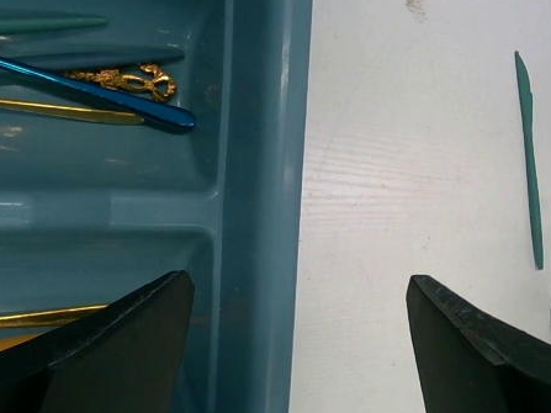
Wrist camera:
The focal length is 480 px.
viewer distance to the tray located at [285, 110]: 207 millimetres
point [132, 317] depth: 106 millimetres
depth reading for point [14, 17]: 232 millimetres
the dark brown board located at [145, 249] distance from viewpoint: Not in view
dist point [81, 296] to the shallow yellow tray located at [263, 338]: No shallow yellow tray visible
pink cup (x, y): Pink cup not found
